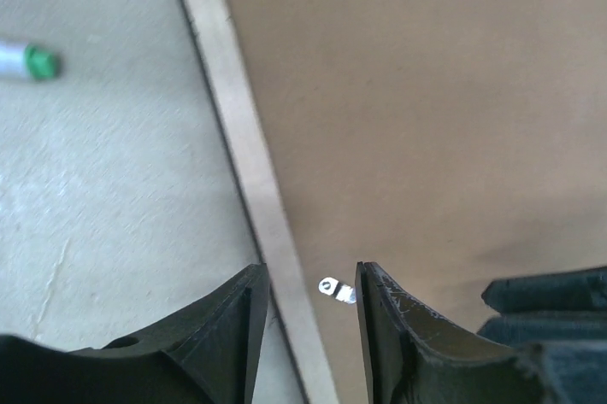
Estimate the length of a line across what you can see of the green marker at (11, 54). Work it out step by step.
Physical size ≈ 1.2 cm
Edges: (10, 76), (13, 41)
Size in pixels = √((13 − 10)² + (76 − 41)²) = 35 px
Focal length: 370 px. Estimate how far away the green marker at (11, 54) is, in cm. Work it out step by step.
Depth = focal length × physical size / size in pixels = 370 × 1.2 / 35 = 12.7 cm
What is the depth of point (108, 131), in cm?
15.3
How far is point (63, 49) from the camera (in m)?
0.144
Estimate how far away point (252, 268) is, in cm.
13.2
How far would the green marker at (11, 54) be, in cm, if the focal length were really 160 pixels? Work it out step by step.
Depth = focal length × physical size / size in pixels = 160 × 1.2 / 35 = 5.5 cm
